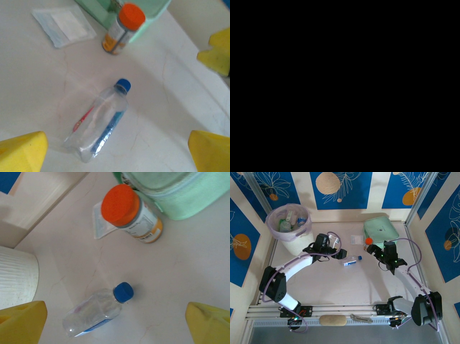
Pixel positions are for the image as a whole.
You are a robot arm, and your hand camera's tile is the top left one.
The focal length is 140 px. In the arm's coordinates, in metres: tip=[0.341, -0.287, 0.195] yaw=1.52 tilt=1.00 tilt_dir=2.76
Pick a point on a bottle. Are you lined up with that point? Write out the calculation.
Bottle: at (100, 123)
Spot straight below the gripper: (75, 148)
Offset right in the picture ≈ 0.035 m
Offset up in the picture ≈ 0.038 m
Picture right, in the arm's axes = (cos(yaw), sin(yaw)) = (cos(1.52), sin(1.52)) = (0.051, 0.999)
Picture up, in the arm's axes = (-sin(yaw), cos(yaw)) = (-0.999, 0.051)
Move = offset right × picture right + offset up × picture up = 0.035 × (0.051, 0.999) + 0.038 × (-0.999, 0.051) = (-0.036, 0.037) m
New position = tip + move = (0.341, -0.287) + (-0.036, 0.037) = (0.305, -0.250) m
Distance to move = √((-0.036)² + 0.037²) = 0.052 m
Lined up (within 0.02 m)? 0.052 ≥ 0.02, so no
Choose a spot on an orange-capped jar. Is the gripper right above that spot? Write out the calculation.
Orange-capped jar: at (124, 28)
Spot straight below the gripper: (75, 148)
Offset right in the picture ≈ 0.056 m
Offset up in the picture ≈ 0.210 m
Picture right, in the arm's axes = (cos(yaw), sin(yaw)) = (cos(1.52), sin(1.52)) = (0.051, 0.999)
Picture up, in the arm's axes = (-sin(yaw), cos(yaw)) = (-0.999, 0.051)
Move = offset right × picture right + offset up × picture up = 0.056 × (0.051, 0.999) + 0.210 × (-0.999, 0.051) = (-0.207, 0.067) m
New position = tip + move = (0.341, -0.287) + (-0.207, 0.067) = (0.134, -0.220) m
Distance to move = √((-0.207)² + 0.067²) = 0.218 m
Lined up (within 0.02 m)? 0.218 ≥ 0.02, so no
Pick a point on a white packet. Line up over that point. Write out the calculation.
White packet: at (65, 26)
Spot straight below the gripper: (75, 148)
Offset right in the picture ≈ -0.049 m
Offset up in the picture ≈ 0.247 m
Picture right, in the arm's axes = (cos(yaw), sin(yaw)) = (cos(1.52), sin(1.52)) = (0.051, 0.999)
Picture up, in the arm's axes = (-sin(yaw), cos(yaw)) = (-0.999, 0.051)
Move = offset right × picture right + offset up × picture up = -0.049 × (0.051, 0.999) + 0.247 × (-0.999, 0.051) = (-0.249, -0.036) m
New position = tip + move = (0.341, -0.287) + (-0.249, -0.036) = (0.092, -0.323) m
Distance to move = √((-0.249)² + (-0.036)²) = 0.252 m
Lined up to begin with (within 0.02 m)? 0.252 ≥ 0.02, so no
